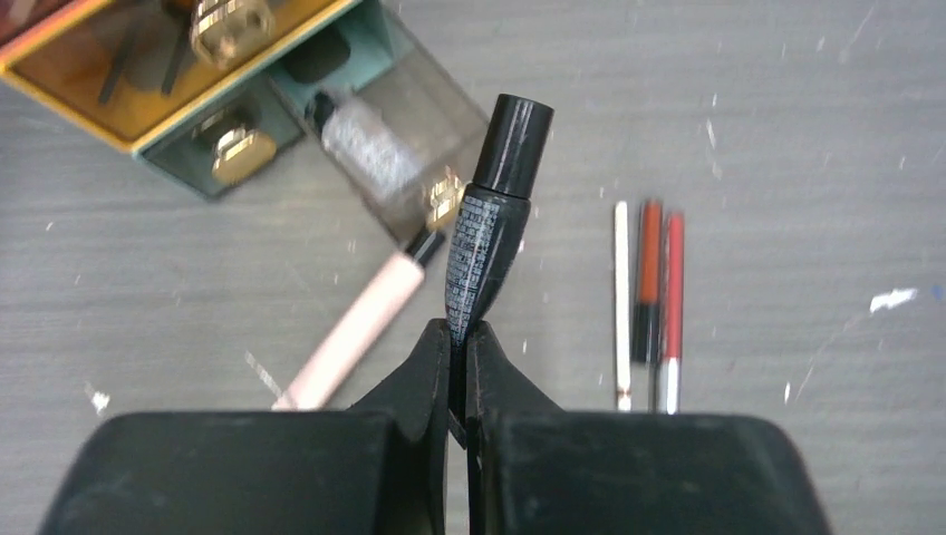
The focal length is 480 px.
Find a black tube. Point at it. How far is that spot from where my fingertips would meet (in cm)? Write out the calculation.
Where the fingertips would meet: pixel (457, 332), depth ≈ 14.9 cm
Black tube: pixel (494, 206), depth ≈ 11.5 cm
Ahead = object depth - fingertip depth = 11.5 - 14.9 = -3.4 cm
Right of the fingertips ≈ 1.0 cm
Down from the fingertips ≈ -3.4 cm
Total distance = sqrt(ahead^2 + right^2 + down^2) = sqrt((-3.4)^2 + 1.0^2 + (-3.4)^2) = 4.9 cm
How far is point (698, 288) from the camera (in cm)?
30.3
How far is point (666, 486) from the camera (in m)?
0.031
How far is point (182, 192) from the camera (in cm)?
32.4
